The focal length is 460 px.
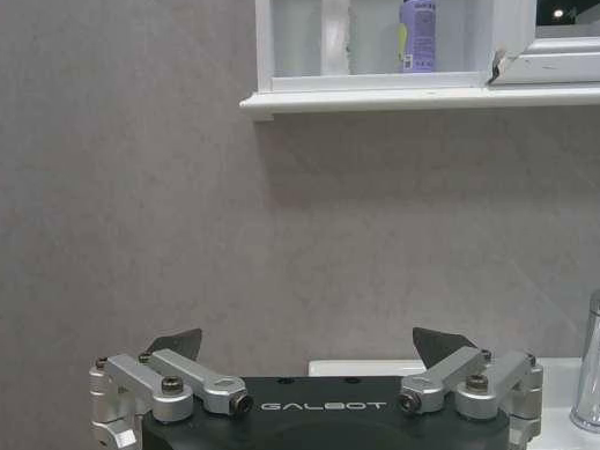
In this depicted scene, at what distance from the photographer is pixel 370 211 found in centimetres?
67.5

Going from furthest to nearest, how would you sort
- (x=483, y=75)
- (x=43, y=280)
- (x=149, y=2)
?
(x=43, y=280)
(x=149, y=2)
(x=483, y=75)

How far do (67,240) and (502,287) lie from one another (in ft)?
2.188

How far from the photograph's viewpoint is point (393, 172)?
66.7 cm

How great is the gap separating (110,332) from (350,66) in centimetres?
54.8

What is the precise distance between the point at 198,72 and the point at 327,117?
19.8 centimetres

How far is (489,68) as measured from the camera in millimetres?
543

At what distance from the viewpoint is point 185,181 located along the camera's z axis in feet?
2.221

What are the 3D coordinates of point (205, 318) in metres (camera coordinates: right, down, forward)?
(-0.148, 0.147, 0.705)

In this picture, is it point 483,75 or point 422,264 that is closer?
point 483,75

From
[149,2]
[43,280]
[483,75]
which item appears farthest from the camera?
[43,280]

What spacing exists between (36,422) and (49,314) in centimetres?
19.5

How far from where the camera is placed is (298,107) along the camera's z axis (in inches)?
21.42

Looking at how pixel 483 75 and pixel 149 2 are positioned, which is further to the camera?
pixel 149 2

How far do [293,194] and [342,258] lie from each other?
121 mm

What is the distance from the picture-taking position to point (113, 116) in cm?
66.6

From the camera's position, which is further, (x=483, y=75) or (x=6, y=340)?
(x=6, y=340)

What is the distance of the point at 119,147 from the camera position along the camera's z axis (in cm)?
67.2

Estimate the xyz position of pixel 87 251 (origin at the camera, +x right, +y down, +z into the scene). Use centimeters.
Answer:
(-33.1, 4.1, 69.4)

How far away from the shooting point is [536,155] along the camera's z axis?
660 millimetres

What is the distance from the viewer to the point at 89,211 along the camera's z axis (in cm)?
68.6

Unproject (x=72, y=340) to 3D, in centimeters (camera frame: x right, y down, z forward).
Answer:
(-36.7, 18.6, 71.4)

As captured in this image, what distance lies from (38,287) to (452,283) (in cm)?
64.4
